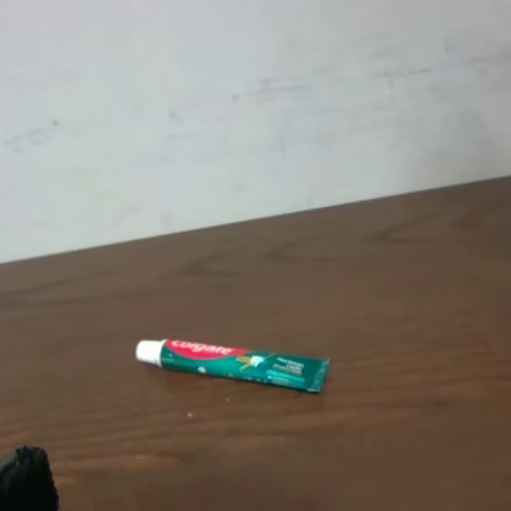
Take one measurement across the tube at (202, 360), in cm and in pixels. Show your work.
True size ≈ 14.8 cm
Edge pixels: (135, 352), (325, 376)
Size in the image = √((325 − 135)² + (376 − 352)²) = 192 px
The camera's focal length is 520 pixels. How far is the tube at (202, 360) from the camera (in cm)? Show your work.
Depth = focal length × true size ÷ size in the image = 520 × 14.8 ÷ 192 = 40.1 cm
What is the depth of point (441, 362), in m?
0.370
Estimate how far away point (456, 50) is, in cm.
55.8
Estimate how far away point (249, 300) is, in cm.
47.4
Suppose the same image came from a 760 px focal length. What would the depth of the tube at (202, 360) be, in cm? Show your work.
Depth = focal length × true size ÷ size in the image = 760 × 14.8 ÷ 192 = 58.6 cm
